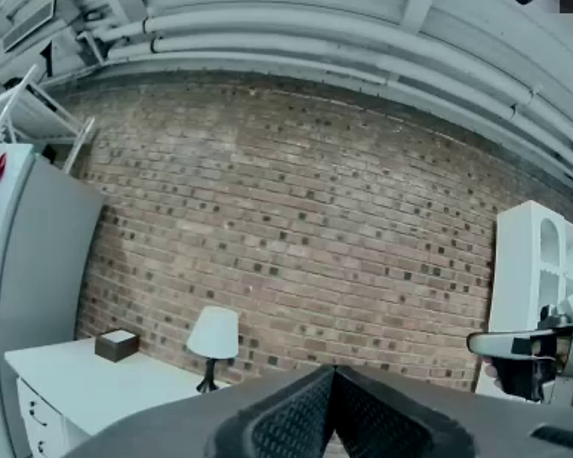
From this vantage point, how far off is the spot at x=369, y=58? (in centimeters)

Somewhere near 107.9 cm.

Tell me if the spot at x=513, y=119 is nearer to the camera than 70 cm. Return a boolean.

False

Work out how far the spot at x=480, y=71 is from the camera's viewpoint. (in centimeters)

The depth is 84.0 cm.

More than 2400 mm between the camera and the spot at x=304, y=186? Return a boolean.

False

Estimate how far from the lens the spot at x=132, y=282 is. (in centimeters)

110.4 cm from the camera.

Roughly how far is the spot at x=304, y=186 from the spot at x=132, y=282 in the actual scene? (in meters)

Just about 1.045 m.

